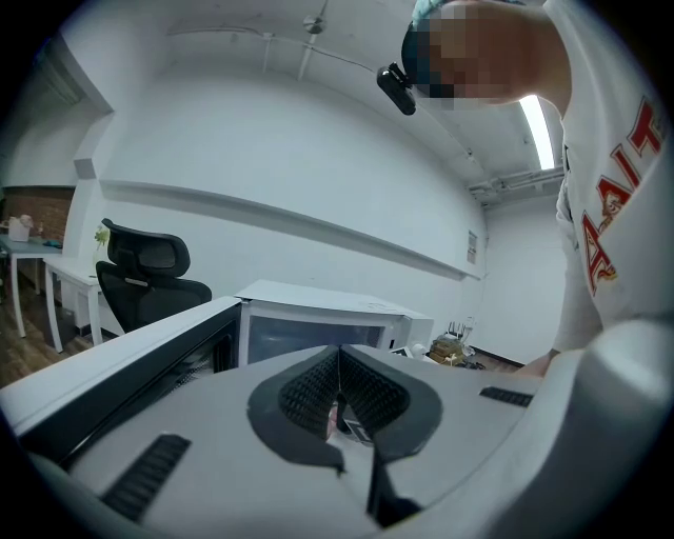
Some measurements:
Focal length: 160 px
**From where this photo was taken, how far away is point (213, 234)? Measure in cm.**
about 104.8 cm

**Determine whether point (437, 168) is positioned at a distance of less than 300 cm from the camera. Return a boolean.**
true

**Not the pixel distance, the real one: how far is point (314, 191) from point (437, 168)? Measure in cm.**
about 190.4 cm

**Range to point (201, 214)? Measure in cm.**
about 99.6 cm

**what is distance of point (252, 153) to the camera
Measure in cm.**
about 99.3 cm

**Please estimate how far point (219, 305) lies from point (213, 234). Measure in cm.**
about 123.9 cm

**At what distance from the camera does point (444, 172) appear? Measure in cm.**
about 190.2 cm

